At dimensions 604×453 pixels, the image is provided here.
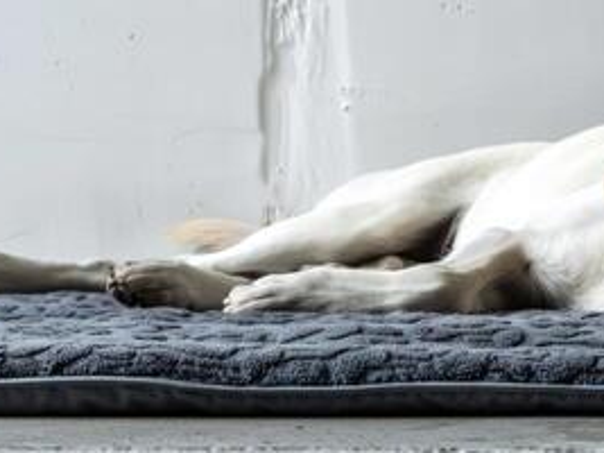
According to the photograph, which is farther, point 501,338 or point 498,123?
point 498,123

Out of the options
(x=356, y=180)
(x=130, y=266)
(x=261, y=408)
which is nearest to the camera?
(x=261, y=408)

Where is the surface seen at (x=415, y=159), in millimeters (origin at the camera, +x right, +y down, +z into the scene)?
(214, -126, 4710)

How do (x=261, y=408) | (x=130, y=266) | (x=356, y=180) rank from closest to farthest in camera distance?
1. (x=261, y=408)
2. (x=130, y=266)
3. (x=356, y=180)

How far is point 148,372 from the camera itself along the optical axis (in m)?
2.75

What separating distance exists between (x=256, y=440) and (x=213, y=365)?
255mm

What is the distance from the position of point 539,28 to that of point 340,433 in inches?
86.6

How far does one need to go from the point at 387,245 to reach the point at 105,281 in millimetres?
459

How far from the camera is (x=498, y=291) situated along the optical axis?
12.1ft

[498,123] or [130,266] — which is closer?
[130,266]

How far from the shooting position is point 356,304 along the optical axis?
351cm

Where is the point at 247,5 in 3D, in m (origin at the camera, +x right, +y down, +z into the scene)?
(-0.10, -0.42, 4.75)

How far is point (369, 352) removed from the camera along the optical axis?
280 cm

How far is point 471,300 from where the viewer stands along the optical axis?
11.8ft

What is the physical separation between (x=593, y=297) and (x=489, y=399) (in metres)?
0.96

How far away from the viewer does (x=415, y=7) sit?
4674 millimetres

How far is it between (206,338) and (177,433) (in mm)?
478

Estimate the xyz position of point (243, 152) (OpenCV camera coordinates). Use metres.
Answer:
(-0.11, -0.14, 4.80)

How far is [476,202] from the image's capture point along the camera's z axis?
13.4ft

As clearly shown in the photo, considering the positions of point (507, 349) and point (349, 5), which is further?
point (349, 5)

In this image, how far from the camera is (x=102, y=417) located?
108 inches

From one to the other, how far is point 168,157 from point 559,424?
233cm

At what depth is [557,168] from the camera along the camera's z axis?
3954mm
